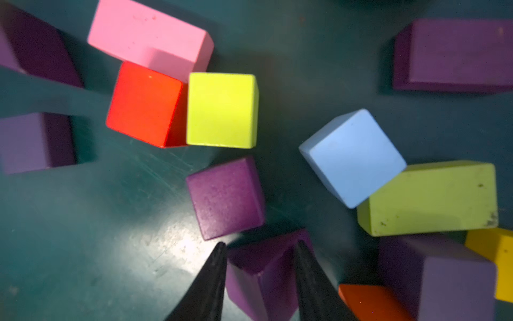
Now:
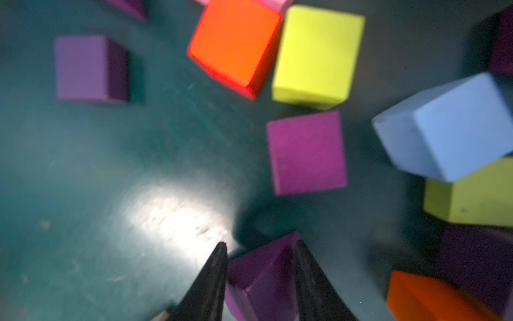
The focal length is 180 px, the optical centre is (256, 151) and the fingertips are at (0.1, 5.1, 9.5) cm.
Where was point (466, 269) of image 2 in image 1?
[394, 275]
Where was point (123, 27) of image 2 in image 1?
[63, 95]
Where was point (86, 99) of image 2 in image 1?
[32, 170]
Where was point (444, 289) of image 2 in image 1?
[383, 295]
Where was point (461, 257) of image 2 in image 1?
[390, 265]
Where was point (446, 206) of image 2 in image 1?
[369, 221]
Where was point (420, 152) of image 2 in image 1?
[326, 183]
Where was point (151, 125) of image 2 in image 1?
[100, 180]
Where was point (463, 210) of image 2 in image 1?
[382, 224]
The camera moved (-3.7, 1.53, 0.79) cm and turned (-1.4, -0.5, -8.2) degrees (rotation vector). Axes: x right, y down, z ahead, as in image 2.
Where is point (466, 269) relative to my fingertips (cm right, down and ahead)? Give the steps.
Same point in image 1: (394, 275)
Lens distortion: small
Without the rotation = (394, 275) rotated by (1.4, 0.5, 8.2) degrees = (375, 288)
Shift in x = 375 - 466 = -91 px
Pixels from centre = 375 - 256 = 119 px
Depth = (focal length · move right - pixels from centre · move ahead) / shift = (180 · (-3.7) - 119 · 0.79) / (-91) = (-666 - 94.01) / (-91) = -760.01 / (-91) = 8.4 cm
Right of the camera ≈ 9.8 cm
Down from the camera ≈ 5.1 cm
From the fingertips = (right, down, depth) - fingertips = (9.8, 5.1, 8.4) - (0.1, 5.1, 9.5) = (9.7, 0.0, -1.1) cm
Between the fingers? no
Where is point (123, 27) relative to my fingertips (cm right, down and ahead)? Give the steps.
Same point in image 1: (63, 95)
Lens distortion: small
Without the rotation = (63, 95) rotated by (1.4, 0.5, 8.2) degrees = (75, 64)
Shift in x = 75 - 123 = -48 px
Pixels from centre = 75 - 256 = -181 px
Depth = (focal length · move right - pixels from centre · move ahead) / shift = (180 · (-3.7) - (-181) · 0.79) / (-48) = (-666 - (-142.99)) / (-48) = -523.01 / (-48) = 10.9 cm
Right of the camera ≈ -8.1 cm
Down from the camera ≈ -7.0 cm
From the fingertips = (right, down, depth) - fingertips = (-8.1, -7.0, 10.9) - (0.1, 5.1, 9.5) = (-8.2, -12.1, 1.4) cm
Between the fingers? no
